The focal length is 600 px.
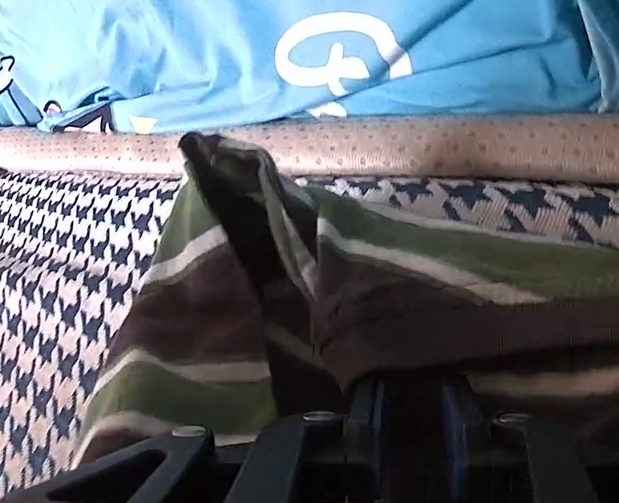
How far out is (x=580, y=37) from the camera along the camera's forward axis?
20.3cm

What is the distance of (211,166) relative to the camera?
0.18 meters

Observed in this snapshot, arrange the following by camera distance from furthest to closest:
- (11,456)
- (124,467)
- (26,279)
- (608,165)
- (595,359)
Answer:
(26,279), (11,456), (608,165), (595,359), (124,467)

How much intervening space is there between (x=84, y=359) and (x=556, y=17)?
0.25 metres

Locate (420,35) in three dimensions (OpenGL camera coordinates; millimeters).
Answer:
(46, 94, -246)

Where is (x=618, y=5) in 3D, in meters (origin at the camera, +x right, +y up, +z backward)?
(0.111, 0.093, -0.188)

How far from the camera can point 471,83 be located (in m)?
0.24

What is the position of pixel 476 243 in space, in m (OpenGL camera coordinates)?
(0.046, 0.002, -0.161)

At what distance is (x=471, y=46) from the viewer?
0.768ft

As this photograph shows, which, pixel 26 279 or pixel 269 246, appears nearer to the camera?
pixel 269 246

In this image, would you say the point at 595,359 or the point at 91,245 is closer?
the point at 595,359

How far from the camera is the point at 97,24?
38.4 cm

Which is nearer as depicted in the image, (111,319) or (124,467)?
(124,467)

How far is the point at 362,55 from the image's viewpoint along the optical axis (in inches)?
10.54

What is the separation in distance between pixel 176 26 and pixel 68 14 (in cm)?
13.9

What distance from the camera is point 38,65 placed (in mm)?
474

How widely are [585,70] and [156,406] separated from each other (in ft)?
0.64

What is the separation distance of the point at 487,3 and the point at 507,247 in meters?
0.12

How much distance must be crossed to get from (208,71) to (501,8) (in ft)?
0.59

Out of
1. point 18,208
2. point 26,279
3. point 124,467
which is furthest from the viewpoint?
point 18,208

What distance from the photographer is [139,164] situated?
366 millimetres

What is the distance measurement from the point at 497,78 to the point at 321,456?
0.636 feet

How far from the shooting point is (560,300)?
135mm
